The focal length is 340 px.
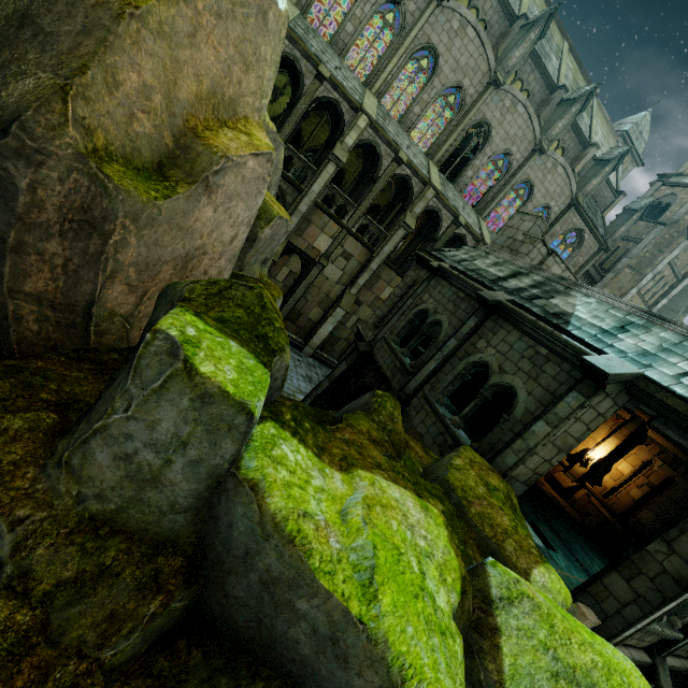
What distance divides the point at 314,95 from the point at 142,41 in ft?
61.3

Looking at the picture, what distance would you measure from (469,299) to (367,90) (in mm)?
17121

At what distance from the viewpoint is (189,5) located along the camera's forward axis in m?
3.42

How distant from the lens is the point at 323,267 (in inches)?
898

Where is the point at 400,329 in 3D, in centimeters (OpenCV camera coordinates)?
(219, -56, 1336)

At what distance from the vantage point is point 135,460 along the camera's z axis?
221 cm

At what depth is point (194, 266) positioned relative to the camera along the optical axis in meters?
4.25

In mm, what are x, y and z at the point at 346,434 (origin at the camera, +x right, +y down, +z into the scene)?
(31, 1041, 3941)

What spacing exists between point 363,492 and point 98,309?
9.90 feet

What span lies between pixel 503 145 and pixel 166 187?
28.5 metres

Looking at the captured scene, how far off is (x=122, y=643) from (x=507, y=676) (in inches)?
117

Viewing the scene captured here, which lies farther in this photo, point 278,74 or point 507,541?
point 278,74

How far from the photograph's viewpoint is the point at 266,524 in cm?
224

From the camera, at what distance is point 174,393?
86.7 inches

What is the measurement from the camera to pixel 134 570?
2.16 meters

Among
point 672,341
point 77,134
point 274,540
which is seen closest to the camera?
point 274,540

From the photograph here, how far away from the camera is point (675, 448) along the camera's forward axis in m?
14.5

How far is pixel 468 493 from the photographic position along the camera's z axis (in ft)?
18.0

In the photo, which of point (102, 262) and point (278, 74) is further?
point (278, 74)

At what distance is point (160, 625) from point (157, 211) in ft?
10.9

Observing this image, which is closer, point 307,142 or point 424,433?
point 424,433

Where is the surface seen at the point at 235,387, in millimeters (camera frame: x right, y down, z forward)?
(-756, 305, 2406)

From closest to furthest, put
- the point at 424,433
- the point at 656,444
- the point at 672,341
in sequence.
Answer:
the point at 672,341, the point at 424,433, the point at 656,444
